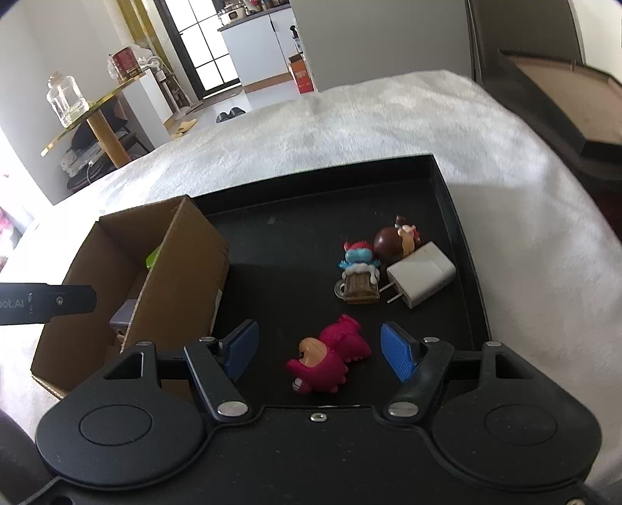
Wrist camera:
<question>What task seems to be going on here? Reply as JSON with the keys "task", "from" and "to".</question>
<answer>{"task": "moving small items", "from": "black tray", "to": "cardboard box"}</answer>
<question>Between the spot near (357,272) and the white plug charger near (421,274), what's the distance in cm? Leave out the unit.</question>
<answer>5.2</answer>
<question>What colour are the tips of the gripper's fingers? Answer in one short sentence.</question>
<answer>The tips of the gripper's fingers are blue.</answer>
<question>The white plug charger near (421,274) — depth in cm? Leave out the unit.</question>
<answer>21.6</answer>
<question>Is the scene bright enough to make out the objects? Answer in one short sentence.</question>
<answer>Yes, the room is brightly lit and the objects are easy to make out.</answer>
<question>For this image, determine the depth of the black tray near (458,233). Measure in cm. Leave out the unit.</question>
<answer>22.1</answer>
<question>In terms of depth, which comes first from the camera: the spot near (357,272) or the spot at pixel (352,76)?</question>
<answer>spot near (357,272)</answer>
